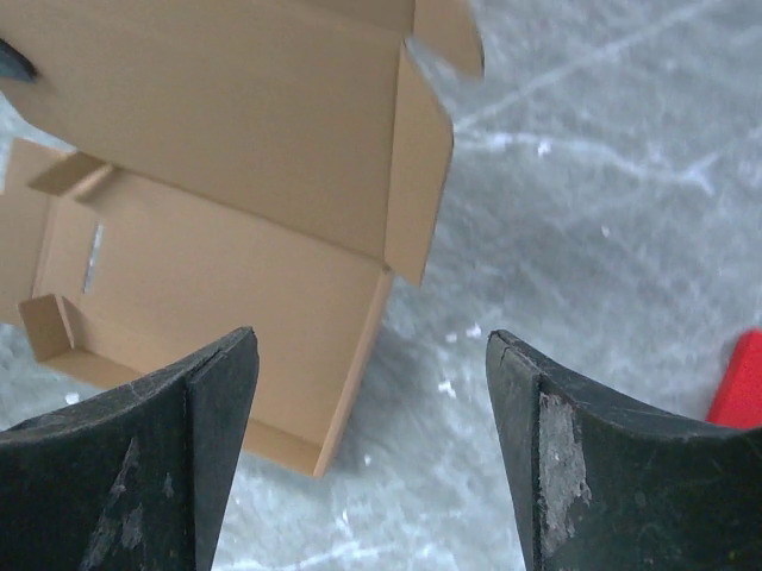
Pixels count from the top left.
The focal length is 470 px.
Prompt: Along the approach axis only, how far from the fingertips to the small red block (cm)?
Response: About 3.3 cm along the axis.

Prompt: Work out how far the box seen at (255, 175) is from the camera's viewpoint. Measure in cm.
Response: That's 21.3 cm.

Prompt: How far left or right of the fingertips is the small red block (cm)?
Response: Looks like 20.3 cm to the right.

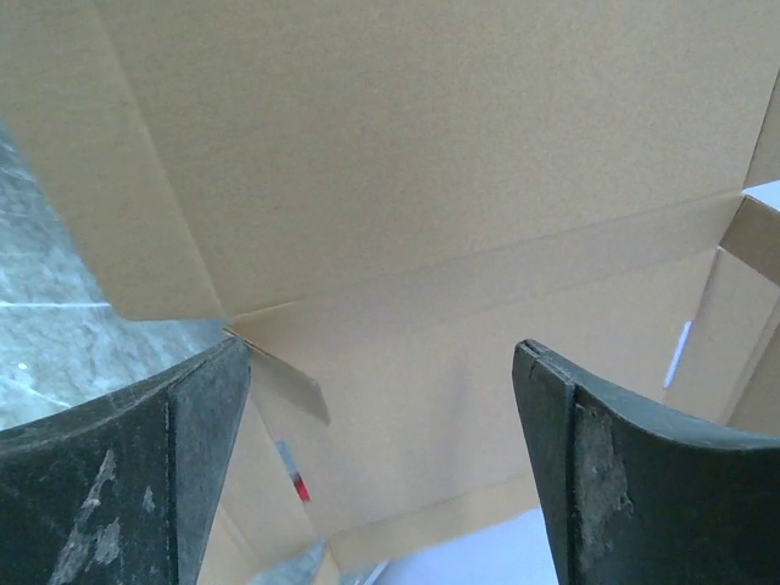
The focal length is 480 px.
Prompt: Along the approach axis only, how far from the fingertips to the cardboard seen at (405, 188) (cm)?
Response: About 2.9 cm along the axis.

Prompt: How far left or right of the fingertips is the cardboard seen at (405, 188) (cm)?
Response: Looks like 0.5 cm to the right.

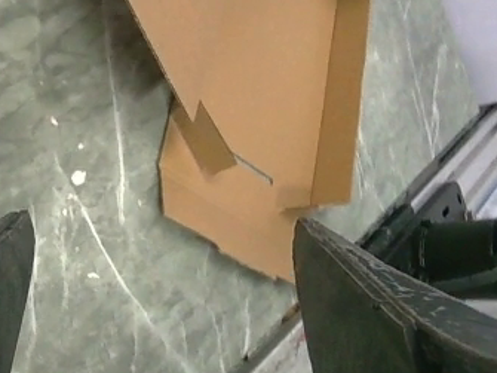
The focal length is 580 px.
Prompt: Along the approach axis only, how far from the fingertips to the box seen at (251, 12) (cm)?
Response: About 24.1 cm along the axis.

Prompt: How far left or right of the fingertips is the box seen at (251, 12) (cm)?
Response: Looks like 5.0 cm to the right.

